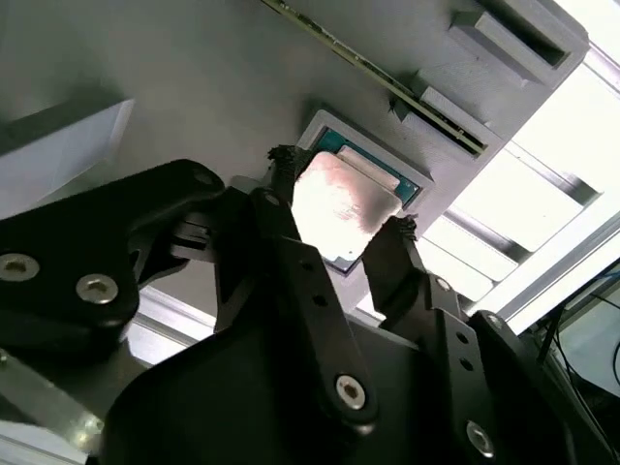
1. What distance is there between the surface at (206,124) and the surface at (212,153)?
1.3 centimeters
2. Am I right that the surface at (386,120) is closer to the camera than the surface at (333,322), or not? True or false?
false
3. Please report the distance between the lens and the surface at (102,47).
15.1 centimeters
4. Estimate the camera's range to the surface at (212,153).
17.0 centimeters
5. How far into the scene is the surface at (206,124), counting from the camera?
16.4 centimeters
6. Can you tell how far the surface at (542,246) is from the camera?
19.2 centimeters
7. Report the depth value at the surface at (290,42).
14.6 centimeters
